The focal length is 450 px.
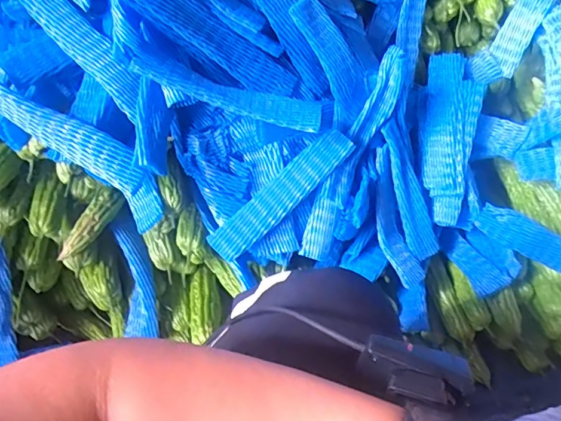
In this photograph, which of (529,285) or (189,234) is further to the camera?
(529,285)

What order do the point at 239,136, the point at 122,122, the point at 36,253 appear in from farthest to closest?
the point at 36,253 > the point at 239,136 > the point at 122,122

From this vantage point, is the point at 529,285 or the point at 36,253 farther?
the point at 529,285

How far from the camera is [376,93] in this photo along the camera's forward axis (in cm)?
66.7

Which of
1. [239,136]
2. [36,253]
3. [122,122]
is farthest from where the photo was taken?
[36,253]

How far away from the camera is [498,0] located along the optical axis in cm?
80.6

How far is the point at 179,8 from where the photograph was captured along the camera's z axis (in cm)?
56.1

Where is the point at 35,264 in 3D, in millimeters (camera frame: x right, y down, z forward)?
(-397, 87, 733)

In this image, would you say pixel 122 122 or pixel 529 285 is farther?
pixel 529 285

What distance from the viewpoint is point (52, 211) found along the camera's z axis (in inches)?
26.73

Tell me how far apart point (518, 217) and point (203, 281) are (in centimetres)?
52.9

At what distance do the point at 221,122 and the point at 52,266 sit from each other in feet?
1.274

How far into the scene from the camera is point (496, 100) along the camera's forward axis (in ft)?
3.001

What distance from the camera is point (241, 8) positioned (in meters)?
0.587

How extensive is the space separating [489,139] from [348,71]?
31.8cm

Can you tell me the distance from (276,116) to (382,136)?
186 millimetres

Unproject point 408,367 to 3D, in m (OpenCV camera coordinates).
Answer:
(0.081, 0.099, 0.286)

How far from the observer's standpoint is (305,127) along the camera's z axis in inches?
23.46

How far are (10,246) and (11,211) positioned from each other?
67mm

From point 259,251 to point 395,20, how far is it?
475mm

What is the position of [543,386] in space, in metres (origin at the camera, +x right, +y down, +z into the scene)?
(0.479, 0.319, 0.822)

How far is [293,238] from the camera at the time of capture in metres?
0.668

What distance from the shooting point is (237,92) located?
23.55 inches
